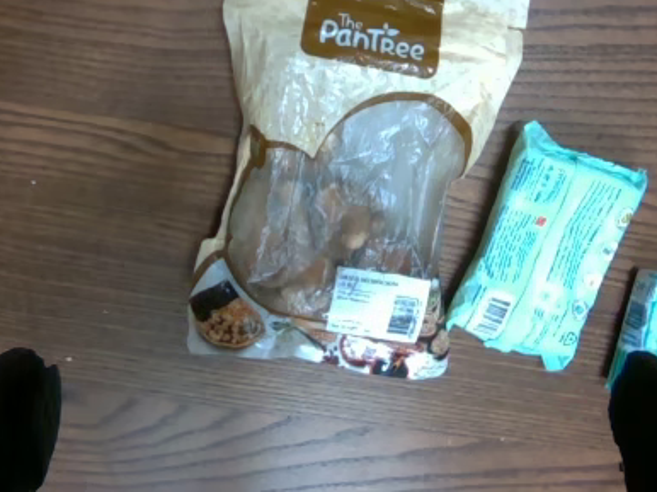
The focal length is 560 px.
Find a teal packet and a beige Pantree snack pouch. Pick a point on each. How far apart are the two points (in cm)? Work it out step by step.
Teal packet: pixel (571, 194), depth ≈ 29.2 cm
Beige Pantree snack pouch: pixel (377, 46), depth ≈ 28.0 cm
Offset in the image plane ≈ 12.9 cm
Depth offset = 29.2 - 28.0 = 1.2 cm
Distance = √(offset in the image plane² + depth offset²) = √(12.9² + 1.2²) = 13.0 cm
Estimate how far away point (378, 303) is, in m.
0.288
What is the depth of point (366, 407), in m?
0.334
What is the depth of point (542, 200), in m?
0.293
